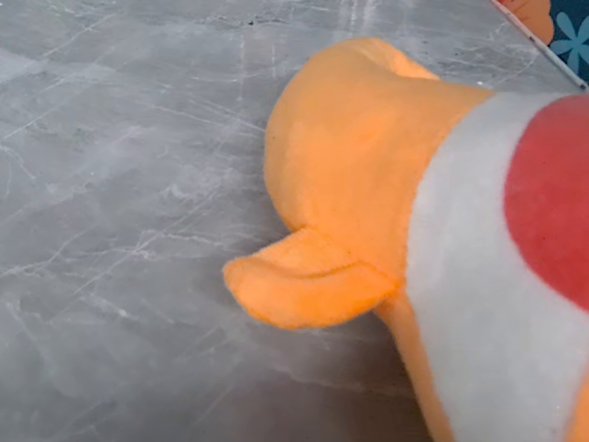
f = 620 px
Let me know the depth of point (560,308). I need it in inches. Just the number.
5.0

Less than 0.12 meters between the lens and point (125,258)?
No.

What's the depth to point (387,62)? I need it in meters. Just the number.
0.201

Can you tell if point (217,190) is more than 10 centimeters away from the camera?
Yes.

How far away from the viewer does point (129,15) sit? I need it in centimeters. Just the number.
31.0

